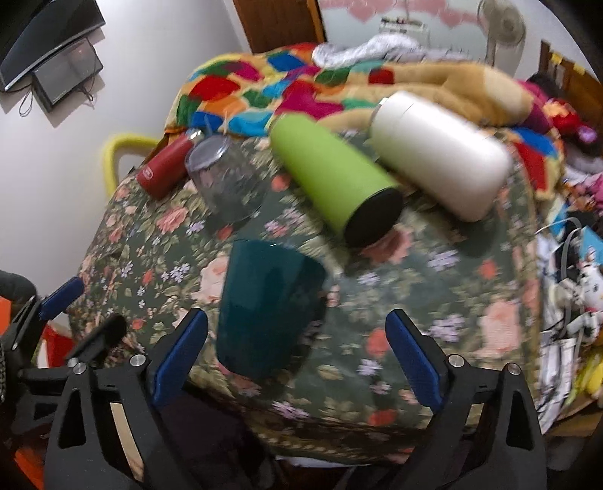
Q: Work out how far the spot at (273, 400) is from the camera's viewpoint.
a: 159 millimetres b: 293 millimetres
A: a
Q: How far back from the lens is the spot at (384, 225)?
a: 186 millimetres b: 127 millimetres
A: a
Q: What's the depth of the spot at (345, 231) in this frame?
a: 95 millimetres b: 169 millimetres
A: b
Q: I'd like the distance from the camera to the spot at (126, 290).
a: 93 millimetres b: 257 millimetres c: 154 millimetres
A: b
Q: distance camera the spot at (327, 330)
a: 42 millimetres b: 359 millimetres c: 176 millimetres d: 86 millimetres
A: c
